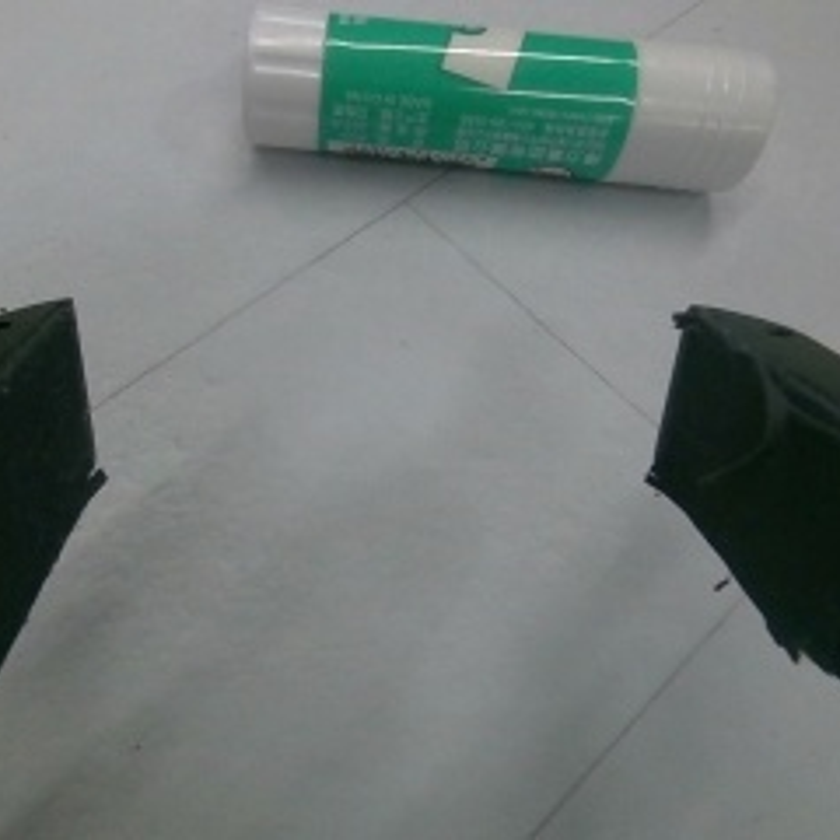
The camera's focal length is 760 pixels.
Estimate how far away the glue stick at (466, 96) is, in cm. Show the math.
Real size ≈ 9.5 cm
Endpoints: (245, 75), (772, 125)
Apparent size = √((772 − 245)² + (125 − 75)²) = 529 px
Distance from the camera = focal length × real size ÷ apparent size = 760 × 9.5 ÷ 529 = 13.6 cm
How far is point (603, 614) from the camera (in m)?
0.118
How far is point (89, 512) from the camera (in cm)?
12.1
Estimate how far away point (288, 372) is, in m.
0.133
